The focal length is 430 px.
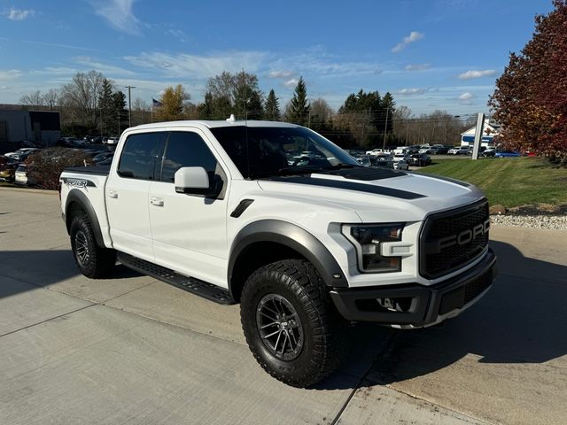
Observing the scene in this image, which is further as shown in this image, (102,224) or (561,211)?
(561,211)

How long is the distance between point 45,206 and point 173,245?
355 inches

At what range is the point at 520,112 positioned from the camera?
48.1 feet

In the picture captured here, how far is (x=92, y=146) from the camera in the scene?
67938 millimetres

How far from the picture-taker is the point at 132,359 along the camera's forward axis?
3.51 metres

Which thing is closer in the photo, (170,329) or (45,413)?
(45,413)

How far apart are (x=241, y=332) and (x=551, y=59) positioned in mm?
8782

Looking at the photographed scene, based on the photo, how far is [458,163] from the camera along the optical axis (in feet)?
121

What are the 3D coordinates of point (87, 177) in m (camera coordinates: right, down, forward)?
(-2.39, -0.43, 5.29)

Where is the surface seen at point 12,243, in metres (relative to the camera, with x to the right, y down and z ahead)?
(-4.62, 0.54, 7.40)

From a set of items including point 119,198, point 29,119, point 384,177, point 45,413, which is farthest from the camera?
point 29,119

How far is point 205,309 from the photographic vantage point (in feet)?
14.8

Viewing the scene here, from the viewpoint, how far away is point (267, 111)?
260 ft

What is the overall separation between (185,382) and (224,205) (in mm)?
1352

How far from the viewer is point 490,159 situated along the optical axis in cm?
3553

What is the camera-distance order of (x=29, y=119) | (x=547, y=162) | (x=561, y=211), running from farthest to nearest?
(x=29, y=119), (x=547, y=162), (x=561, y=211)

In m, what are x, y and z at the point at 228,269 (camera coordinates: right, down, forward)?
(-0.44, 0.45, 3.44)

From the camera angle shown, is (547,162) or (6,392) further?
(547,162)

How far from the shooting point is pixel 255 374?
326 centimetres

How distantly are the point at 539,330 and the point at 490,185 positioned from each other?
15.6 m

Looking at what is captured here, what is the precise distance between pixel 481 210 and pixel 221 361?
2339mm

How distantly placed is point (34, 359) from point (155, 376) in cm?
111

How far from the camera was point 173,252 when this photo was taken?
408 cm
